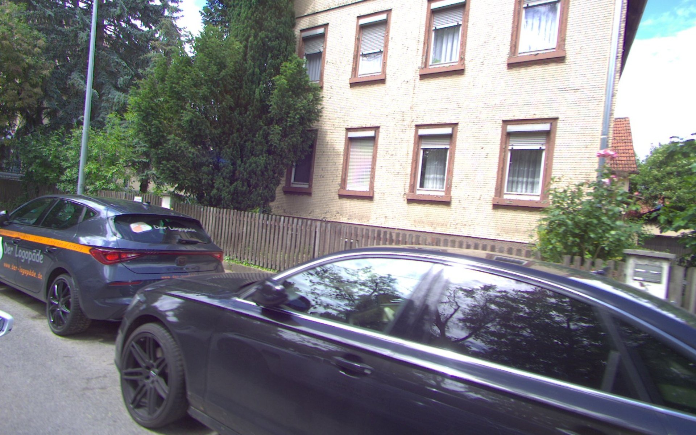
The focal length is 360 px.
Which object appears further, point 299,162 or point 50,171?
point 50,171

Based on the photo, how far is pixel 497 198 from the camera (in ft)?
25.7

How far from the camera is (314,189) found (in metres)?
10.4

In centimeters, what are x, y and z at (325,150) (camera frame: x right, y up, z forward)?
(-69, 214, 1030)

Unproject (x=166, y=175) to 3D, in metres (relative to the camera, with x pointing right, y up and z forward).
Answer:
(-4.29, 1.16, 8.40)

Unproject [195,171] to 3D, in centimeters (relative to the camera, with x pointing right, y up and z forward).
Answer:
(-372, 129, 862)

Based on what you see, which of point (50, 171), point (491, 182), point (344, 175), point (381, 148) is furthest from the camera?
point (50, 171)

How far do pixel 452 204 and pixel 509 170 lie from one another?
138cm

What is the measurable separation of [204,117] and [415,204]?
224 inches

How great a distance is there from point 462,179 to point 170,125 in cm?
718

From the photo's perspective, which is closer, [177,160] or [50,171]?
[177,160]

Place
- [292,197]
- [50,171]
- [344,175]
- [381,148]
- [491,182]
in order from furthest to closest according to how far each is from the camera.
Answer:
[50,171]
[292,197]
[344,175]
[381,148]
[491,182]

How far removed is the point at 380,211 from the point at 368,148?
5.57 feet

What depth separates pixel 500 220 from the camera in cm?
786

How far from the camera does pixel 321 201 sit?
10.3 meters

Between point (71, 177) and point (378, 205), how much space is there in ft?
33.3

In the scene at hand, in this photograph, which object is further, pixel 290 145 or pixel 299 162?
pixel 299 162

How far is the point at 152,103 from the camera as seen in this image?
8311 millimetres

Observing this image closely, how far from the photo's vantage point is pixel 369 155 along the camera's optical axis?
9.60 m

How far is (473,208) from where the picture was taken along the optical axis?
8135 millimetres

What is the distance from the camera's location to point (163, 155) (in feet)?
27.3

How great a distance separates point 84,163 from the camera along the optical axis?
11.2 meters

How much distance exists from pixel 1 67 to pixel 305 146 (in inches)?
451
